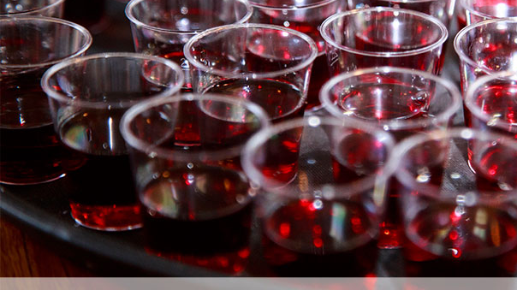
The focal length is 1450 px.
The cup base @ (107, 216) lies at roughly 0.415m from the camera.
